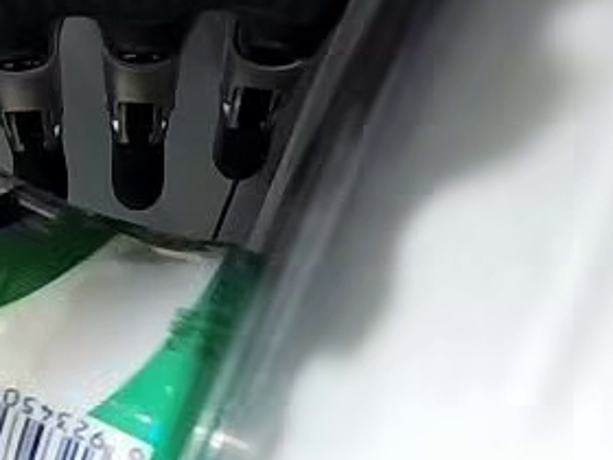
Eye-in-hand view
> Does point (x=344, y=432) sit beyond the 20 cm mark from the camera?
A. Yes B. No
B.
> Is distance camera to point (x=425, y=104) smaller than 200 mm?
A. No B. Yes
B.
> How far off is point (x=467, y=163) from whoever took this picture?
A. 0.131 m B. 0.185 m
A.
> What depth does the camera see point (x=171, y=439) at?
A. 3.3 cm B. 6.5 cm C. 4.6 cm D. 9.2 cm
D.
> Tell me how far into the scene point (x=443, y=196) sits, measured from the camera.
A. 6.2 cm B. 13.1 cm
B.
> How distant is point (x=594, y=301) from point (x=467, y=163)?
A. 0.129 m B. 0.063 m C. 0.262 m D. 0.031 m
D.
